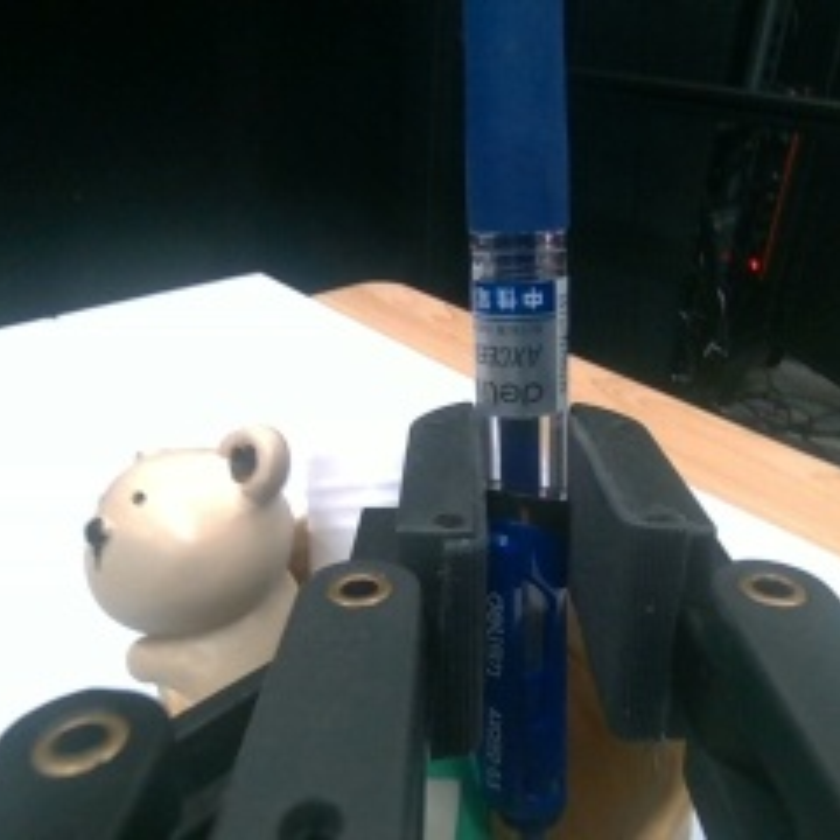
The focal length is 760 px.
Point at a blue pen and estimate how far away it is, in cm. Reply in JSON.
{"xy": [519, 120], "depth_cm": 8.3}
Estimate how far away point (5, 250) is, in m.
0.92
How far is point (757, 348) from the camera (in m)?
1.94
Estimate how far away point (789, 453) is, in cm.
35.0
